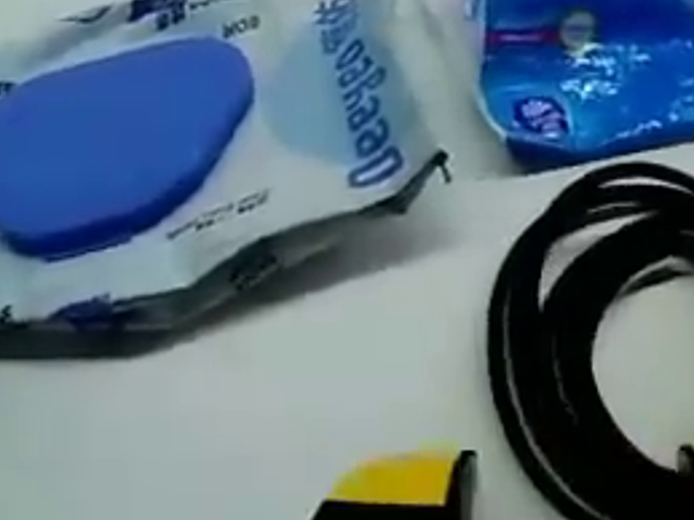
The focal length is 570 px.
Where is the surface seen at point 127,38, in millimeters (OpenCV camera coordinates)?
(-91, -78, 197)

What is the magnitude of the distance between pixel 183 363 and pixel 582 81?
0.525 ft

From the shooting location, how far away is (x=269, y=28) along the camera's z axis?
7.46 inches

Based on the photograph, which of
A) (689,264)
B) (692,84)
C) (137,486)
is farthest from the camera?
(692,84)

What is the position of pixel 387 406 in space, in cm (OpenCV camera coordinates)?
(0.9, 3.7, 14.1)

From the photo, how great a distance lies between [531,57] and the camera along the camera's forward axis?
0.180 metres

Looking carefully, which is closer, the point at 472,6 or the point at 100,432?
the point at 100,432

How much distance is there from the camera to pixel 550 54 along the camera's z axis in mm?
182

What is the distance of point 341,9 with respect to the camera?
185mm

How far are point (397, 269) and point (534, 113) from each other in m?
0.069

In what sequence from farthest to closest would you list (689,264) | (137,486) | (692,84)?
(692,84) → (689,264) → (137,486)

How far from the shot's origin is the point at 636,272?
0.480ft

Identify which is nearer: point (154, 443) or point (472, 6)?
point (154, 443)

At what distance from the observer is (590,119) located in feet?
0.572

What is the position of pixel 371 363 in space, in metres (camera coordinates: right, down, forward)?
(0.005, 0.026, 0.146)

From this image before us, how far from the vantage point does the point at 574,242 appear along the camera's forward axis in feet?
0.524

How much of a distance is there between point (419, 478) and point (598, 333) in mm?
77

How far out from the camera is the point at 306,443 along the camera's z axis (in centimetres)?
13.7

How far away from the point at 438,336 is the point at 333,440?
3.9 cm

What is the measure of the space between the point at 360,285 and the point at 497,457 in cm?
5.8

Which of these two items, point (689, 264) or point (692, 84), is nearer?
point (689, 264)

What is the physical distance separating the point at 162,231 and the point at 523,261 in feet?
0.334

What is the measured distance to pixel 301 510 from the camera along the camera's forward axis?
5.10 inches
